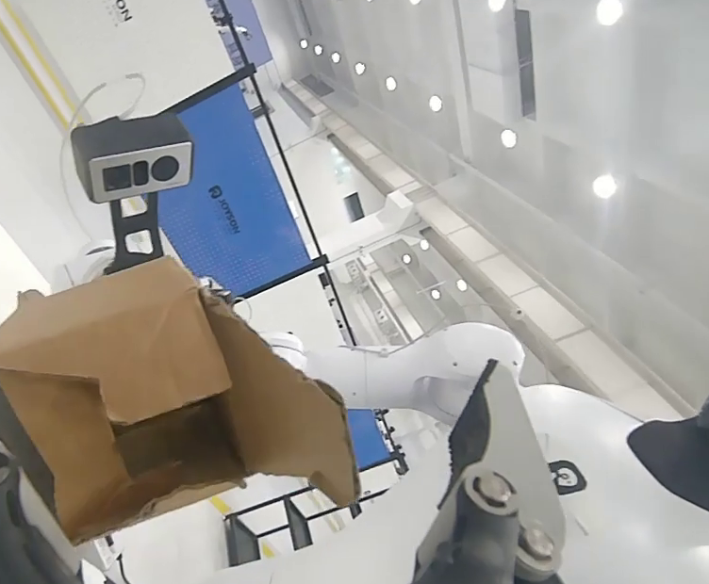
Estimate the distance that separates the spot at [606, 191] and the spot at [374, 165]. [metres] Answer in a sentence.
From the spot at [606, 191] to the spot at [374, 165] it is 3.2 metres.

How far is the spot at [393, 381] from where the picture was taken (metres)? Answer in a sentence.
From the lens, the spot at [393, 381] is about 0.6 metres away.

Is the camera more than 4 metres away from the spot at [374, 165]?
Yes.

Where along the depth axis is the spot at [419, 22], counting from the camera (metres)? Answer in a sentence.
The camera is separated from the spot at [419, 22] by 5.8 metres.

